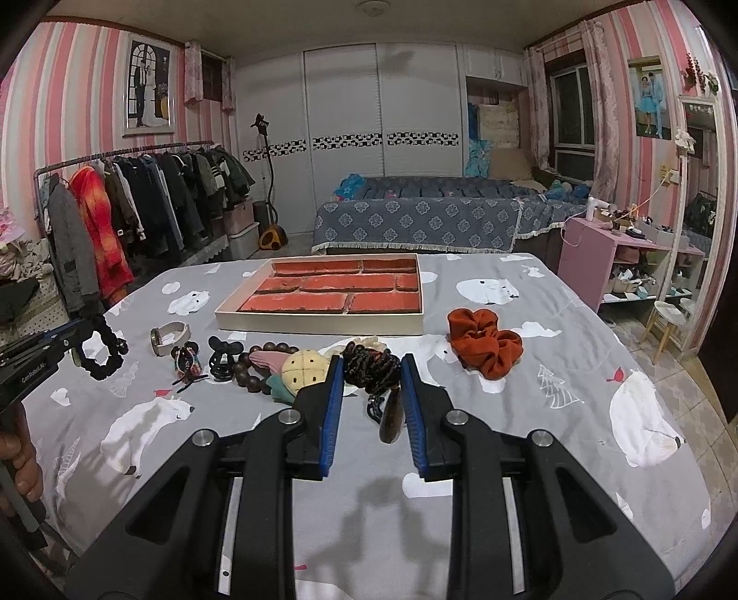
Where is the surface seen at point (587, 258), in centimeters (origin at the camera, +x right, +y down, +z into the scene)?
(136.0, -21.7, 137.5)

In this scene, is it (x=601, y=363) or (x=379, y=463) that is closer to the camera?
(x=379, y=463)

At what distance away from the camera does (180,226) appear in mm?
1755

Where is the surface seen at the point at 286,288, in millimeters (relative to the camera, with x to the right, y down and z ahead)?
(-164, -10, 555)

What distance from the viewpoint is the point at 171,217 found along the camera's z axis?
1.569 metres

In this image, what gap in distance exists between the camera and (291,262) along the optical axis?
623 mm

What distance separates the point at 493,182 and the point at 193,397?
11.463 ft

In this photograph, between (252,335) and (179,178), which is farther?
(179,178)

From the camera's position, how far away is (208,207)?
2.077 meters

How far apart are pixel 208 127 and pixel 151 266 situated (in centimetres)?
197.6

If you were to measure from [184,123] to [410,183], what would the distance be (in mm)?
2658

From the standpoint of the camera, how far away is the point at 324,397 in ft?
0.294

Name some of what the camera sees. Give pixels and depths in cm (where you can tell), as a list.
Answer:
- dark braided bracelet (369,365)
- black clip (224,358): 34.6 cm
- orange scrunchie (485,339): 31.0 cm
- brown pendant (391,412)

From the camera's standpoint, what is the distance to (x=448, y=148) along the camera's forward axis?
3.170 metres

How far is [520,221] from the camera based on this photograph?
1594mm

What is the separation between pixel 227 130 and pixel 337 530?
13.470 feet

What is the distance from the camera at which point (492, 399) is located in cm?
26.8

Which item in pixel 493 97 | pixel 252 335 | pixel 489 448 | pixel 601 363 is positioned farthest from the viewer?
pixel 493 97
